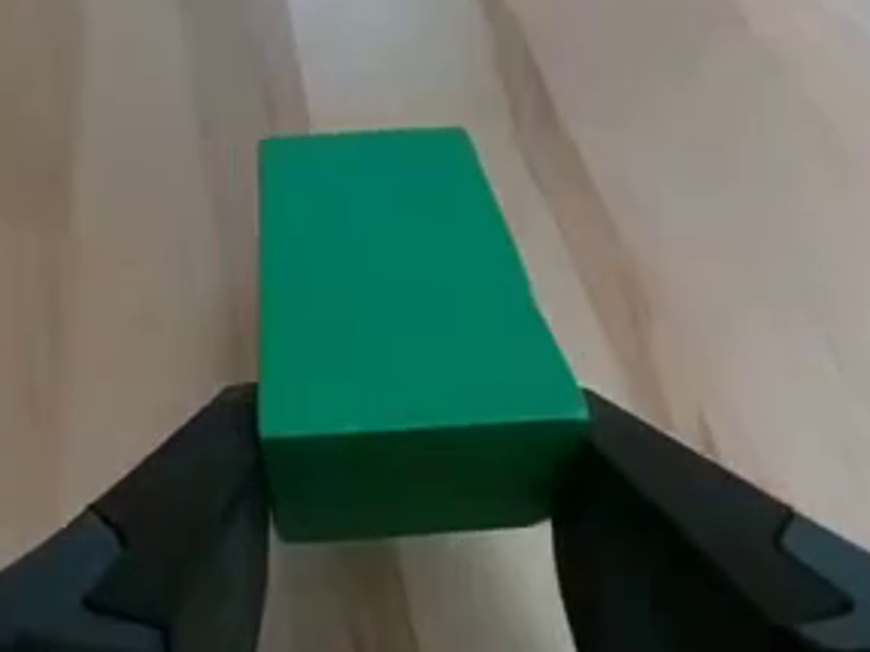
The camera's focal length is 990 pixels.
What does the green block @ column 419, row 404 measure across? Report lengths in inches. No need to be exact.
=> 1 inch
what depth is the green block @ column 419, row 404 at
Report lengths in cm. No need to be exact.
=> 9 centimetres
